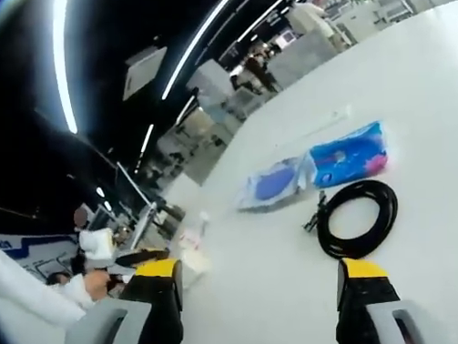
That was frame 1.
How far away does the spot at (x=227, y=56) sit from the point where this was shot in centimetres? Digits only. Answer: 334.2
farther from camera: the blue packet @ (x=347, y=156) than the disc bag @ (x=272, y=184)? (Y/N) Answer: N
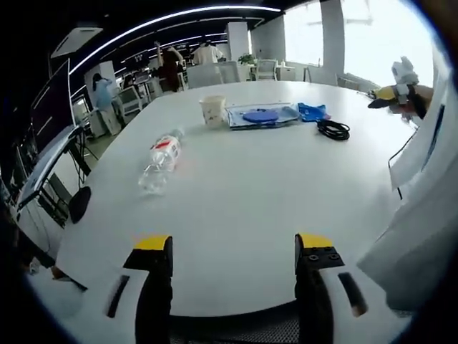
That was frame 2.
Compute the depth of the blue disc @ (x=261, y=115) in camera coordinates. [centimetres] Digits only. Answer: 42.8
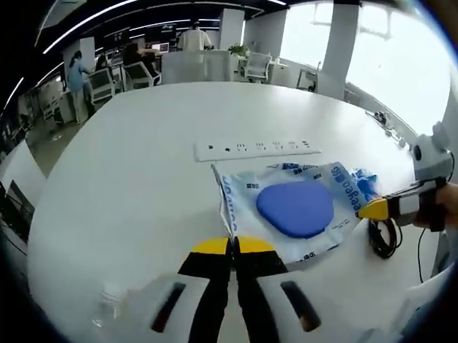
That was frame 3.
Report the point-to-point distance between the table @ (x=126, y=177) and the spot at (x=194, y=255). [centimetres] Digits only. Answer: 22.5
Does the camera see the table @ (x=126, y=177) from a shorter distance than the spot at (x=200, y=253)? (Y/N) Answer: N
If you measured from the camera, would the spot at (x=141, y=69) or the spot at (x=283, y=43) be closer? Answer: spot at (x=141, y=69)
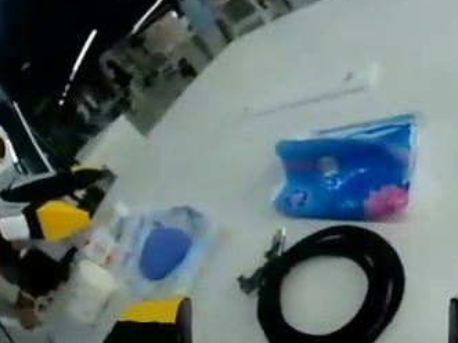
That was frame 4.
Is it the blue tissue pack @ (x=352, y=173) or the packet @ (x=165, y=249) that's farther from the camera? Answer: packet
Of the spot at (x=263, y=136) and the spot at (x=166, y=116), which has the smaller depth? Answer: spot at (x=263, y=136)
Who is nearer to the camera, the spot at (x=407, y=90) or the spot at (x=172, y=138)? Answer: spot at (x=407, y=90)
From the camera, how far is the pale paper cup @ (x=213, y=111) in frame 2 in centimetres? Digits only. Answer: 36.6
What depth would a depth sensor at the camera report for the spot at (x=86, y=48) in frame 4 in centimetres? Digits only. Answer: 460.1
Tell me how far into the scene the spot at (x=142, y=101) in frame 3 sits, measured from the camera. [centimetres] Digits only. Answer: 49.0
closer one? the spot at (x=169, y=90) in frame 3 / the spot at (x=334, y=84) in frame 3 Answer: spot at (x=169, y=90) in frame 3
